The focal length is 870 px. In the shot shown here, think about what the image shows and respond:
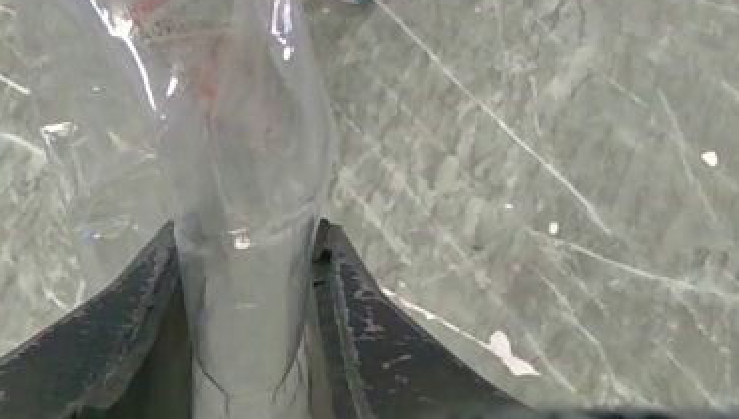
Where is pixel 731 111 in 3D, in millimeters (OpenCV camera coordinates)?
(225, -62, 557)

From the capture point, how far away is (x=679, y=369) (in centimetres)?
48.8

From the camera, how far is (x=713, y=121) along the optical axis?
55.5cm

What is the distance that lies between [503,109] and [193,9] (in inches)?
17.99

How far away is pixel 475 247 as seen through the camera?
52.8cm

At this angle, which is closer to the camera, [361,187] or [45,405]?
[45,405]

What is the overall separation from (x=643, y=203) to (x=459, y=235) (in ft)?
0.364

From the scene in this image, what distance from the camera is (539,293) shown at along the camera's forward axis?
1.681 feet

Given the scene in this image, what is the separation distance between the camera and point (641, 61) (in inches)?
22.80

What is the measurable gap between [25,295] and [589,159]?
0.363 m

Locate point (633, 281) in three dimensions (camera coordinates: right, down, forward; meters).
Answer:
(0.149, 0.040, 0.512)

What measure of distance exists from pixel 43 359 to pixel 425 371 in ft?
0.121

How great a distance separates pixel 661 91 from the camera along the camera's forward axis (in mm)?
567

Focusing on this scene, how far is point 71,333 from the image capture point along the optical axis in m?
0.093

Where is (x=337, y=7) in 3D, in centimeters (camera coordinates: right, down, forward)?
(-2.4, -14.7, 61.9)

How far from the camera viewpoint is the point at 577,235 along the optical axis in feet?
1.729

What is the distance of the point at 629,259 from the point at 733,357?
74 mm

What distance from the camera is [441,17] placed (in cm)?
60.8

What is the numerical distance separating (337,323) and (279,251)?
0.030 m
